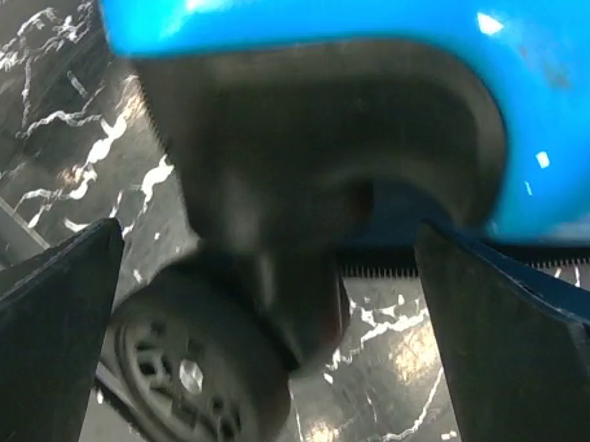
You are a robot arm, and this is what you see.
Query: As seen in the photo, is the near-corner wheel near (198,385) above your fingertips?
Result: No.
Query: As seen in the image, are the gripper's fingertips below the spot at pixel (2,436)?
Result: No.
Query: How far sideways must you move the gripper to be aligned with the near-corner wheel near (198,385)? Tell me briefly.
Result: About 1.9 centimetres to the left.
